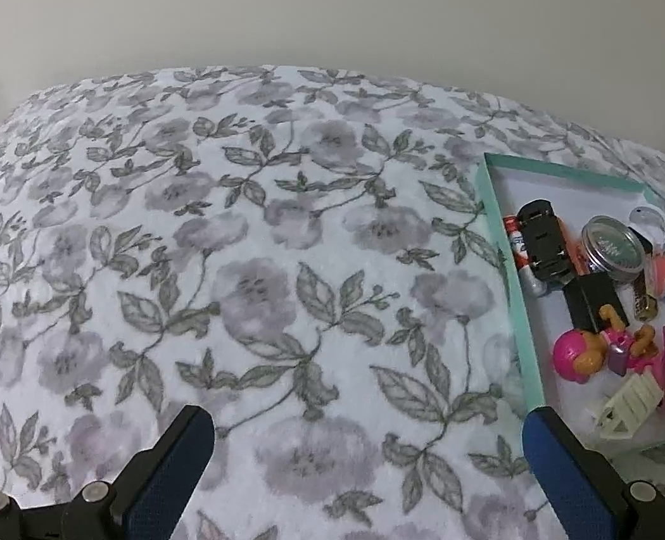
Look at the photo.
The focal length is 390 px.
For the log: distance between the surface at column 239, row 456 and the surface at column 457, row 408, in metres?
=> 0.149 m
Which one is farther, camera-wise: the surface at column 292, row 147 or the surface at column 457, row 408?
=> the surface at column 292, row 147
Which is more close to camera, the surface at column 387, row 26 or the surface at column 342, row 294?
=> the surface at column 342, row 294
